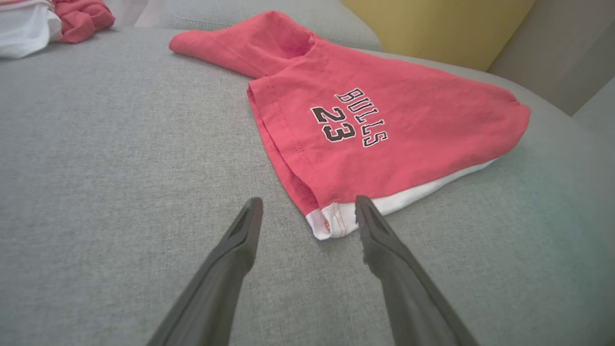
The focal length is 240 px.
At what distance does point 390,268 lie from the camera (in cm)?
7.4

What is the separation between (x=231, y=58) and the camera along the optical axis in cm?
22.9

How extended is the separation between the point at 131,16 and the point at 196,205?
1.686 metres

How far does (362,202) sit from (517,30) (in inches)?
34.86

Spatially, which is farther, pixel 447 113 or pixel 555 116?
pixel 555 116

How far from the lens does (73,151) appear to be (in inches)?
5.71

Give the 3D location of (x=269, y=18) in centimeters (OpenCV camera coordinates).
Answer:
(-3.9, -17.3, 24.2)

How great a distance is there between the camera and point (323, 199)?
14.6 cm

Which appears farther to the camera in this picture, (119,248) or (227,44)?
(227,44)

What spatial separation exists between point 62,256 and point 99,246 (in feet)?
0.054

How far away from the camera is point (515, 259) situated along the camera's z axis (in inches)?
6.93

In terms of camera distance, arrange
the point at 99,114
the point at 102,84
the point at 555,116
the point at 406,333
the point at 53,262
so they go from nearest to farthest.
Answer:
the point at 406,333 → the point at 53,262 → the point at 99,114 → the point at 102,84 → the point at 555,116

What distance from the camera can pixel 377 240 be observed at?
0.264 feet

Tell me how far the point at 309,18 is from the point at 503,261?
0.610m

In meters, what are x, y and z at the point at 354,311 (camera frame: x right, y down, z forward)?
(0.026, 0.071, 0.129)

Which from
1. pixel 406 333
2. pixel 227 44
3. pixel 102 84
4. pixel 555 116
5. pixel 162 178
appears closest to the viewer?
pixel 406 333

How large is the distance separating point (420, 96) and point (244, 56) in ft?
0.558

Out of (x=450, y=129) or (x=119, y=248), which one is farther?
(x=450, y=129)

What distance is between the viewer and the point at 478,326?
0.142 meters

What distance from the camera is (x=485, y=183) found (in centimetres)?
21.5

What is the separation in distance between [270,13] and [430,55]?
0.535 m

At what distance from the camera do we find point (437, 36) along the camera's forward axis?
0.571 meters

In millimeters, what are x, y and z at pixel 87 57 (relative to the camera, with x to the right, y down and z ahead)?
(-217, -124, 218)
